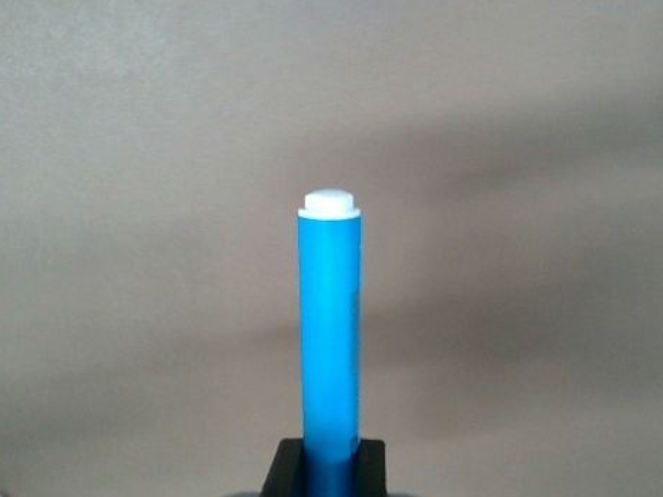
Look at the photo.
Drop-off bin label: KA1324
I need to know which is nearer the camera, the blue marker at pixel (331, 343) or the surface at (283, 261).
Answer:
The blue marker at pixel (331, 343).
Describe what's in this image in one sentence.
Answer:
A blue cylinder with a white end, like a marker, stands upright between two black gripper fingers in front of a plain greyish-beige surface with soft shadows.
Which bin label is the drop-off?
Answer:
KA1324
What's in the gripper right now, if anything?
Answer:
a blue marker-like cylinder with a white end
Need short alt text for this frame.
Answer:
Wrist camera view of a gripped item
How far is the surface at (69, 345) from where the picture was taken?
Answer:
28.0 cm.
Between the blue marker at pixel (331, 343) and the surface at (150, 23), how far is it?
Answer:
17.2 cm.
